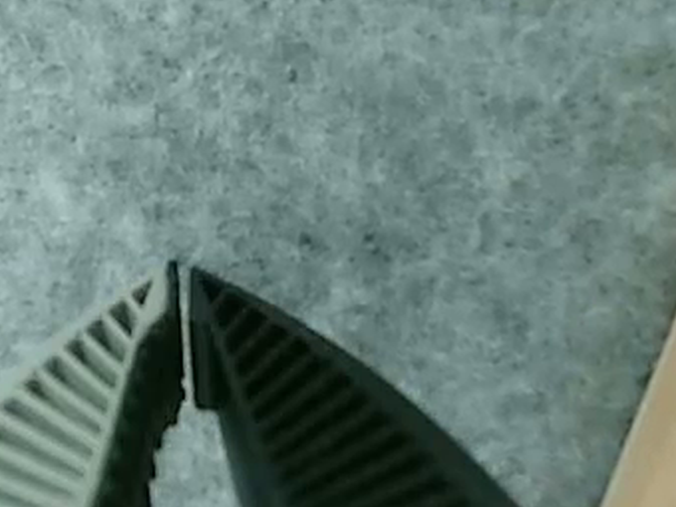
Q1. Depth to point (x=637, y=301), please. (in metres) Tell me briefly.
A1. In this image, the depth of point (x=637, y=301) is roughly 0.156 metres.

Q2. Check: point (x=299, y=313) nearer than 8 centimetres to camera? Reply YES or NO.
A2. NO

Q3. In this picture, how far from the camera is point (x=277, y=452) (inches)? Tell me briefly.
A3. The camera is separated from point (x=277, y=452) by 3.7 inches.

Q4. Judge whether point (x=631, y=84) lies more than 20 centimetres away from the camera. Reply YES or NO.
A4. NO

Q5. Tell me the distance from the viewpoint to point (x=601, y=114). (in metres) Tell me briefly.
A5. Relative to the camera, point (x=601, y=114) sits at a depth of 0.151 metres.

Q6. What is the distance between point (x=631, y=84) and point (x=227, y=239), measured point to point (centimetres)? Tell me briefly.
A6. The real-world distance between point (x=631, y=84) and point (x=227, y=239) is approximately 7.1 centimetres.

